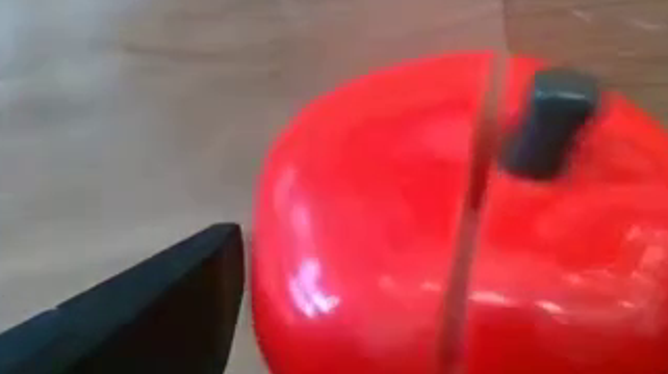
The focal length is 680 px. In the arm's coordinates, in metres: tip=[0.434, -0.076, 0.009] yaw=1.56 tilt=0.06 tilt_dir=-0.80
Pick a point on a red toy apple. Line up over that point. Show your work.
Red toy apple: pixel (487, 229)
Spot straight below the gripper: (474, 250)
Offset right in the picture ≈ 0.000 m
Offset up in the picture ≈ 0.020 m
Picture right, in the arm's axes = (cos(yaw), sin(yaw)) = (cos(1.56), sin(1.56)) = (0.011, 1.000)
Picture up, in the arm's axes = (-sin(yaw), cos(yaw)) = (-1.000, 0.011)
Move = offset right × picture right + offset up × picture up = 0.000 × (0.011, 1.000) + 0.020 × (-1.000, 0.011) = (-0.020, 0.000) m
Target = tip + move = (0.434, -0.076) + (-0.020, 0.000) = (0.414, -0.076) m
Distance to move = √((-0.020)² + 0.000²) = 0.02000 m
Lined up before moving (within 0.02 m)? 0.02000 ≥ 0.02, so no
